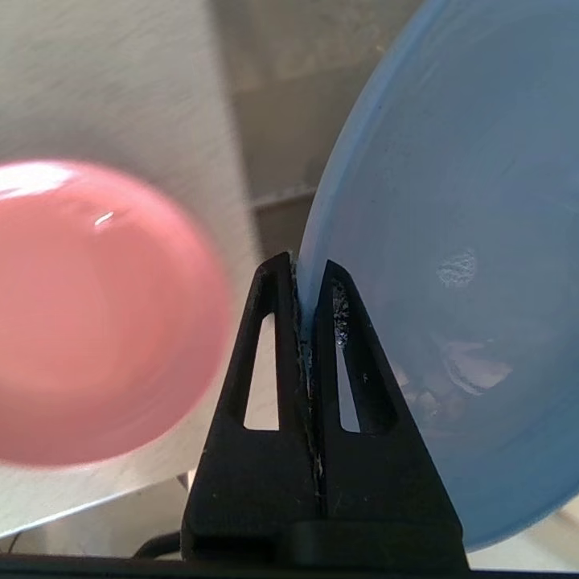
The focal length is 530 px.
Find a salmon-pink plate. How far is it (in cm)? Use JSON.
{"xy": [42, 309], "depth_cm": 31.4}
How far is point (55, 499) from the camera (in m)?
0.373
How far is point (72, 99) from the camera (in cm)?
27.6
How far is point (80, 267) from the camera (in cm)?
31.1
